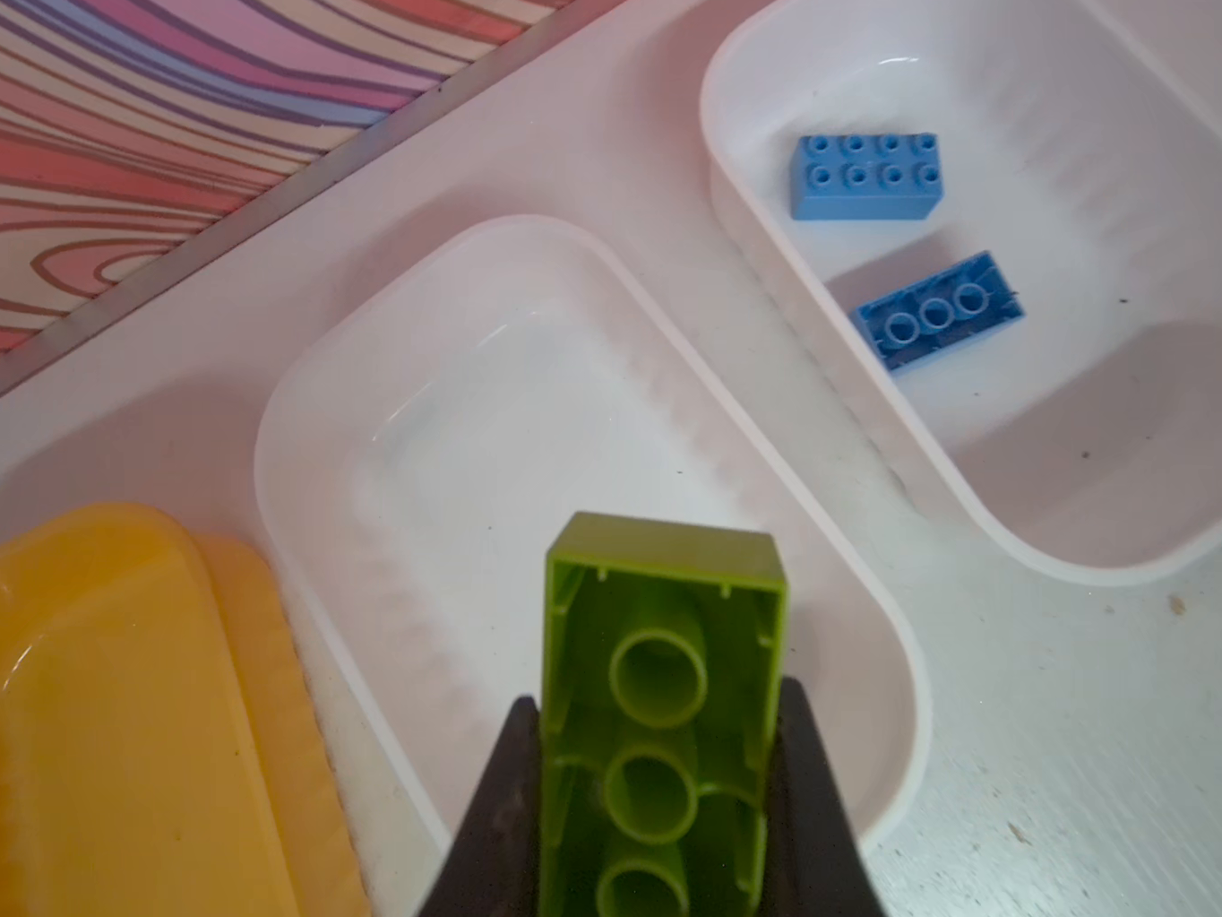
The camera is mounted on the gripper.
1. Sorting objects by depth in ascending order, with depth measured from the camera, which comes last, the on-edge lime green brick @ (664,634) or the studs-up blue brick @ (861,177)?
the studs-up blue brick
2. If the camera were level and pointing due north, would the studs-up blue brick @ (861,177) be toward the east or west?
east
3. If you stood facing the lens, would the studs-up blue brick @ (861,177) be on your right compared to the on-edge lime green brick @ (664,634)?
no
